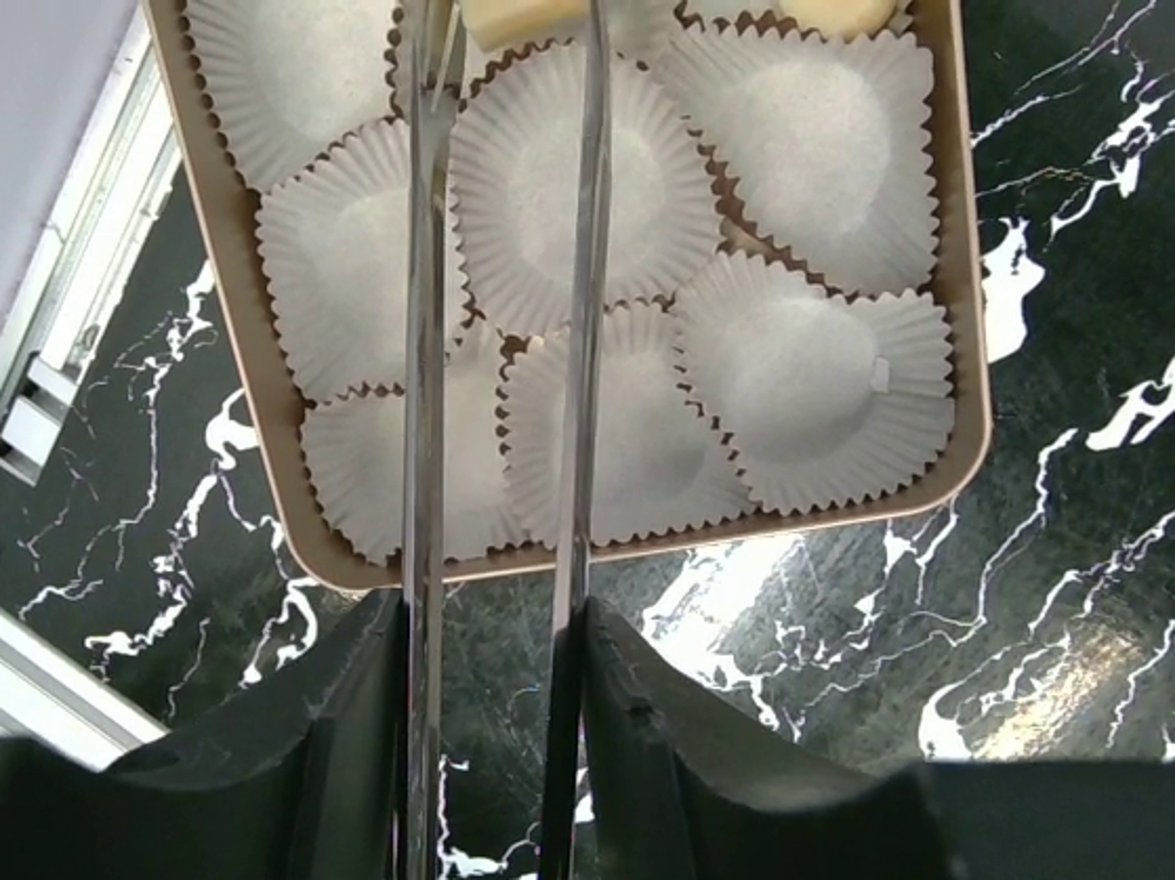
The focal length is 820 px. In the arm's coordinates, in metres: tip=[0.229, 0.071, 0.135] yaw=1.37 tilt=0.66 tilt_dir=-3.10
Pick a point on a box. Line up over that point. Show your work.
Box: at (223, 200)
Going straight down, the gripper lands at: (558, 507)
Offset right in the image ~ -0.094 m
Offset up in the image ~ 0.085 m
Image right, in the arm's axes = (cos(yaw), sin(yaw)) = (cos(1.37), sin(1.37)) = (0.199, 0.980)
Image up, in the arm's axes = (-sin(yaw), cos(yaw)) = (-0.980, 0.199)
Move = offset right * image right + offset up * image up = -0.094 * (0.199, 0.980) + 0.085 * (-0.980, 0.199) = (-0.102, -0.075) m
Target = tip + move = (0.229, 0.071) + (-0.102, -0.075) = (0.127, -0.004) m
Length of the move = sqrt((-0.102)**2 + (-0.075)**2) = 0.127 m
Lined up before the move (within 0.02 m)? 0.127 >= 0.02, so no
